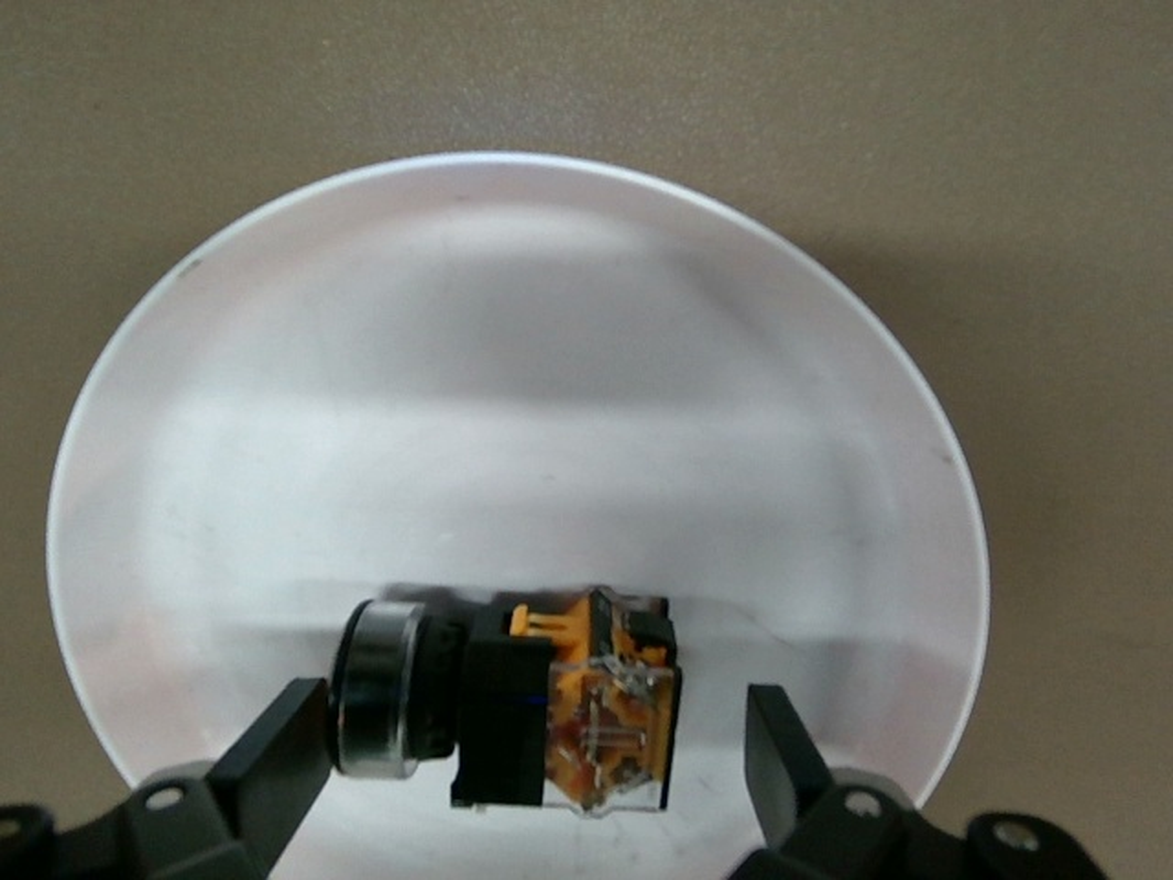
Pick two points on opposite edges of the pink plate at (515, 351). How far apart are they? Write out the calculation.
Physical size ≈ 17.5 cm
Edge pixels: (48, 516), (979, 516)
Apparent size = 979 - 48 = 931 px
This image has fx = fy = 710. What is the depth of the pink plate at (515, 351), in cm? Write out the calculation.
Distance from the camera = focal length * physical size / apparent size = 710 * 17.5 / 931 = 13.3 cm
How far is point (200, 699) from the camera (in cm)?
16.3
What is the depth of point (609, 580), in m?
0.155
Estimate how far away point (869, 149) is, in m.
0.131
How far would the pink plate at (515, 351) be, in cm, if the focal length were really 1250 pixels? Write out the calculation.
Distance from the camera = focal length * physical size / apparent size = 1250 * 17.5 / 931 = 23.5 cm
